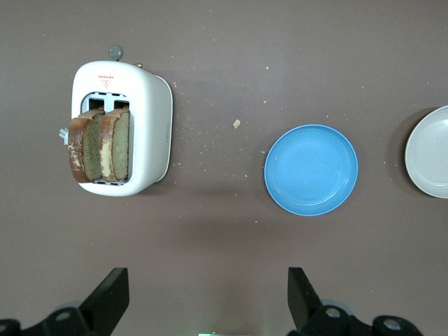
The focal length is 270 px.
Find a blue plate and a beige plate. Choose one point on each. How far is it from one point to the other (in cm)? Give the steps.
Blue plate: at (311, 170), depth ≈ 59.4 cm
Beige plate: at (428, 150), depth ≈ 56.8 cm
Gap in the image plane ≈ 24.4 cm
Depth gap = 59.4 - 56.8 = 2.6 cm
Straight-line distance = √(gap in the image plane² + depth gap²) = √(24.4² + 2.6²) = 24.5 cm
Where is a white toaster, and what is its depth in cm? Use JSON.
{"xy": [150, 119], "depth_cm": 44.8}
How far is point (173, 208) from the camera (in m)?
0.627
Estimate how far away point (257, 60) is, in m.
0.562
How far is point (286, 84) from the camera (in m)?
0.568
